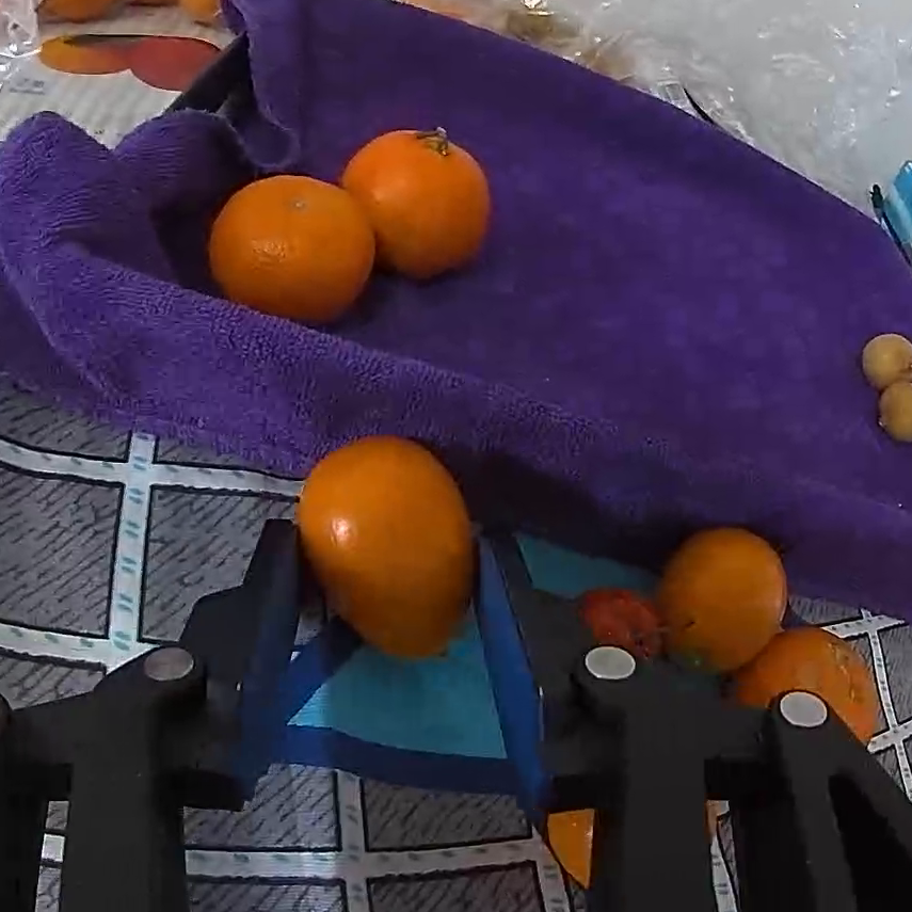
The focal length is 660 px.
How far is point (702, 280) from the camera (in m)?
0.235
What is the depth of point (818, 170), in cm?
35.5
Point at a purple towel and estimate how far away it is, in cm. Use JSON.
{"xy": [642, 366], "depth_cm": 19.0}
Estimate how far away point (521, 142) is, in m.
0.260
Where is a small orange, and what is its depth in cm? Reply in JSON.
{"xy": [287, 245], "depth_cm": 14.6}
